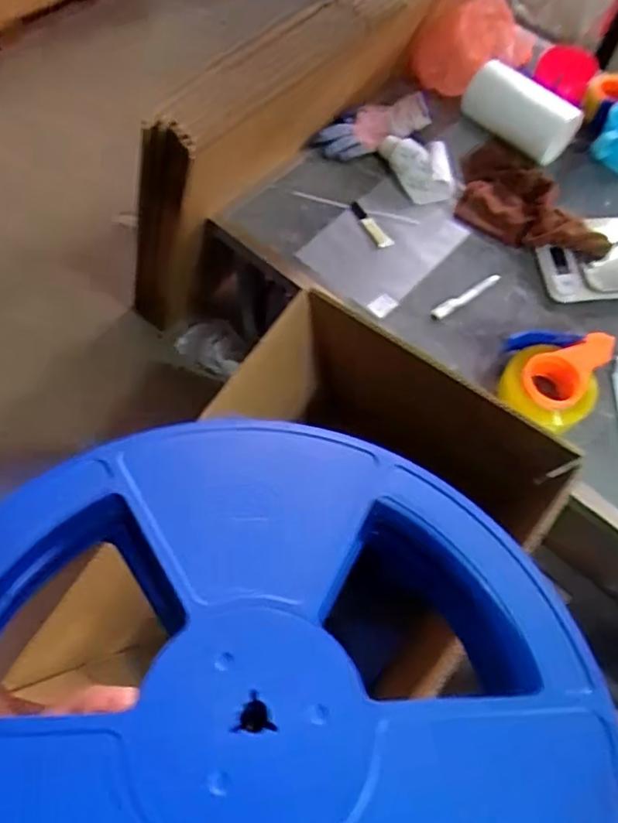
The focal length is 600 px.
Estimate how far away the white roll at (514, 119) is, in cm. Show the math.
Opposite edges: (471, 80), (570, 142)
Actual span ≈ 19.8 cm
Span in the image = √((570 − 471)² + (142 − 80)²) = 117 px
Depth = focal length × actual span / span in the image = 600 × 19.8 / 117 = 101.5 cm
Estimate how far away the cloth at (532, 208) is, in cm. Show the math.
Opposite edges: (461, 168), (610, 249)
Actual span ≈ 28.1 cm
Span in the image = √((610 − 461)² + (249 − 168)²) = 170 px
Depth = focal length × actual span / span in the image = 600 × 28.1 / 170 = 99.2 cm
